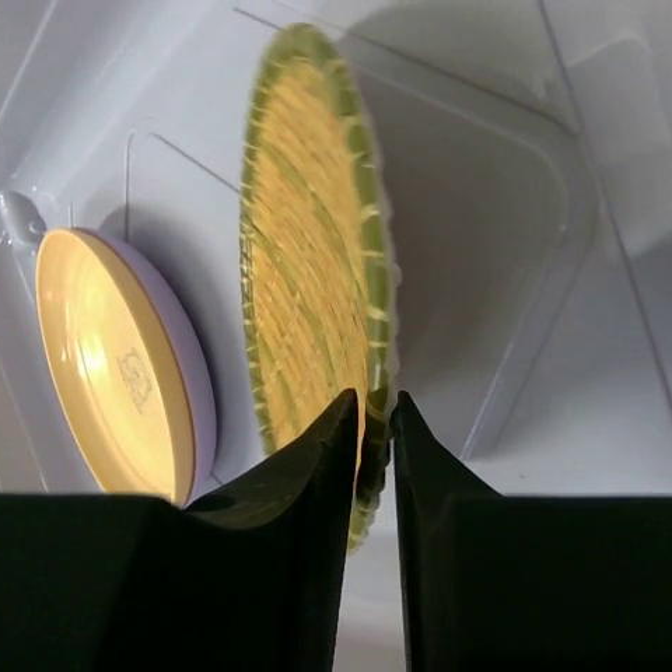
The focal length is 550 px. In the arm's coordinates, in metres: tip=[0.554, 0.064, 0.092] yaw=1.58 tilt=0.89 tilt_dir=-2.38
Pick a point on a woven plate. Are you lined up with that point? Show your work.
Woven plate: at (317, 251)
Spot straight below the gripper: (496, 348)
Error right in the image ~ -0.055 m
Error up in the image ~ 0.033 m
Image right, in the arm's axes = (cos(yaw), sin(yaw)) = (cos(1.58), sin(1.58)) = (-0.009, 1.000)
Image up, in the arm's axes = (-sin(yaw), cos(yaw)) = (-1.000, -0.009)
Move = error right * image right + error up * image up = -0.055 * (-0.009, 1.000) + 0.033 * (-1.000, -0.009) = (-0.033, -0.055) m
Goal = tip + move = (0.554, 0.064) + (-0.033, -0.055) = (0.521, 0.009) m
Length of the move = sqrt((-0.033)**2 + (-0.055)**2) = 0.064 m
Lined up (within 0.02 m)? 0.064 >= 0.02, so no
